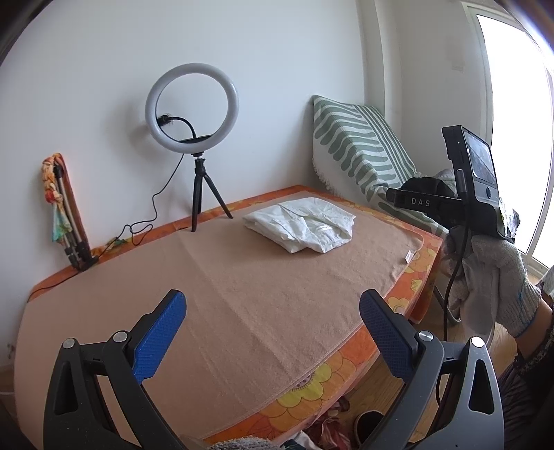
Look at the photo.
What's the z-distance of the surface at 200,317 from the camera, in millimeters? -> Somewhere near 315 mm.
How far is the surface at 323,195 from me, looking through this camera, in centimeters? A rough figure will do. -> Maybe 81 cm.
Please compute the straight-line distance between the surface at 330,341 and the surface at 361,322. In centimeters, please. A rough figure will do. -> roughly 6 cm
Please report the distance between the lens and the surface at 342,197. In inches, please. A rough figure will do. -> 33 in, roughly.
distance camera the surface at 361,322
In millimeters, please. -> It's roughly 299 mm from the lens.
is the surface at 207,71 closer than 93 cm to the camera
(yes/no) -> yes
